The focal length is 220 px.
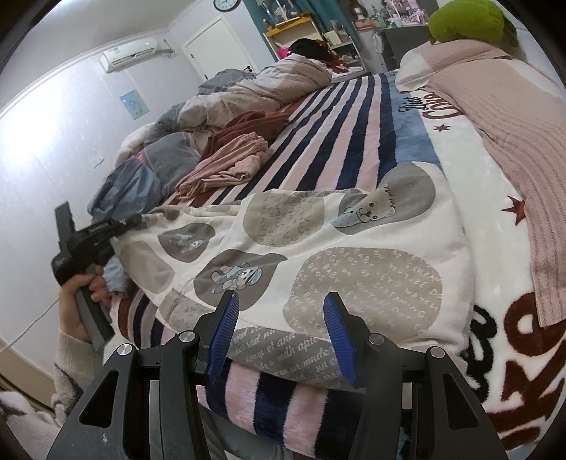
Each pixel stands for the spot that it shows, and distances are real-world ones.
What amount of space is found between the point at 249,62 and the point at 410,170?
339.7cm

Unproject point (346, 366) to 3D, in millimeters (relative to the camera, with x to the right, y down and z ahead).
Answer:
(27, 49, 73)

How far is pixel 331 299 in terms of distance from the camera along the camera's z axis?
4.32 inches

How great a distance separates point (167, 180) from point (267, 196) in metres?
0.57

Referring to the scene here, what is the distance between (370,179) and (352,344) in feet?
0.84

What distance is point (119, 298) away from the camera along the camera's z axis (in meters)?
0.38

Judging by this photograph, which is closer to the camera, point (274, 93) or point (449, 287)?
point (449, 287)

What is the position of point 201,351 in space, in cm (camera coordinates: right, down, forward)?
(-2.9, 4.2, 7.2)

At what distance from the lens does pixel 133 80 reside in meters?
1.79

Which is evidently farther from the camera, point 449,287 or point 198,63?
point 198,63

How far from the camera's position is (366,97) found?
584mm

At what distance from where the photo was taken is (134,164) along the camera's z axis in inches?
24.37

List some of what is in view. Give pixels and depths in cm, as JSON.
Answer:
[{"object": "pants", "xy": [318, 247], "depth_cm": 20.0}]

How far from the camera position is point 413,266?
5.24 inches

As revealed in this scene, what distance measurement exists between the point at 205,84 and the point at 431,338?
1241 mm

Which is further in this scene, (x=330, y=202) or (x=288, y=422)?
(x=330, y=202)

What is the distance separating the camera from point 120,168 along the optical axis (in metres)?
0.59

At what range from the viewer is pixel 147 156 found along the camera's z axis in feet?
2.21
